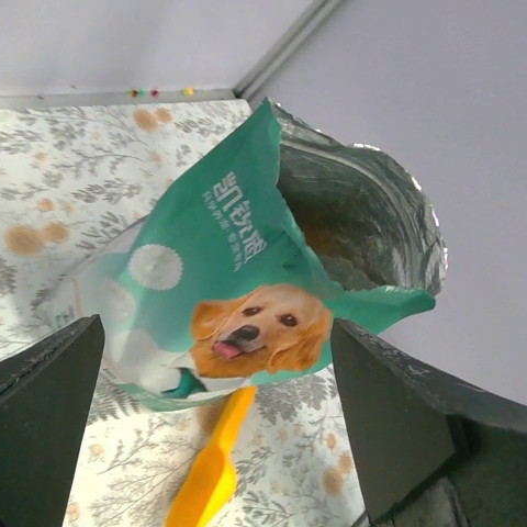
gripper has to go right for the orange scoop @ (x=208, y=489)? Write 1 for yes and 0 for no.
0
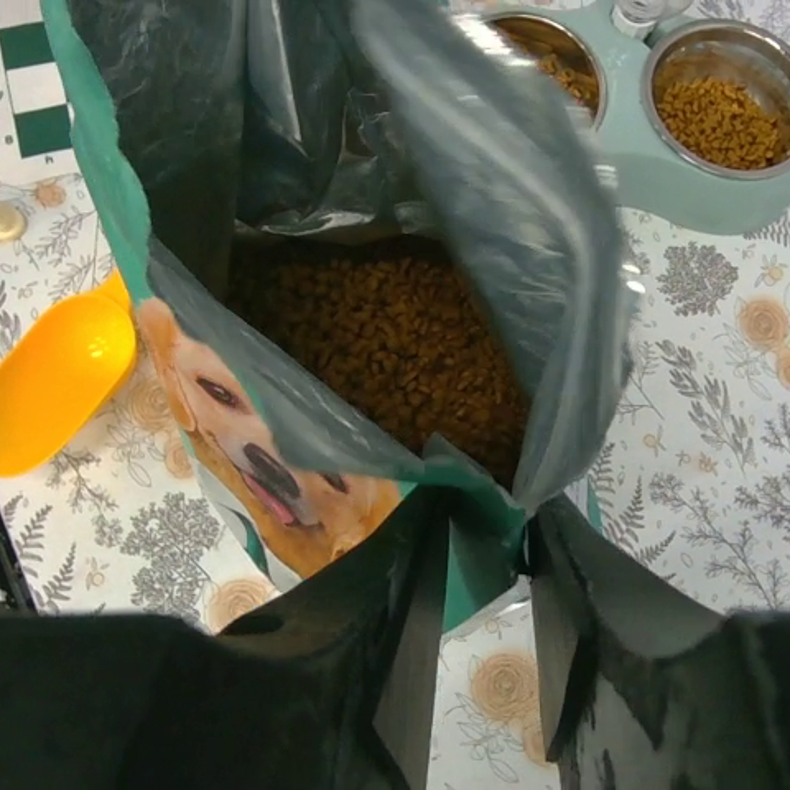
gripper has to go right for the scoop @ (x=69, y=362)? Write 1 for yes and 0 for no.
0
